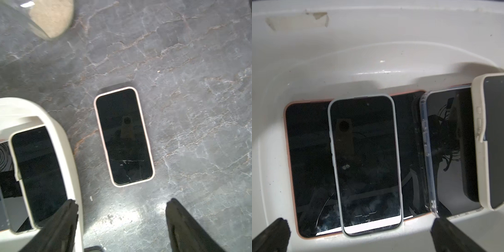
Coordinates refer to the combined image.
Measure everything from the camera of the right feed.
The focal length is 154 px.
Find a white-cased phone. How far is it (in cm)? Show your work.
Pixel: (365, 164)
Endpoints: (360, 96), (371, 233)
Size in the image = sqrt((371 - 360)^2 + (233 - 96)^2) = 137 px
Actual size ≈ 14.4 cm
Distance from the camera = focal length * actual size / size in the image = 154 * 14.4 / 137 = 16.2 cm
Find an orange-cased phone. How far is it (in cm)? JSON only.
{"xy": [307, 164], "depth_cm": 16.7}
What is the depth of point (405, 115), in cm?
18.4
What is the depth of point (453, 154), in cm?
18.7
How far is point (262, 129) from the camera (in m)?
0.165
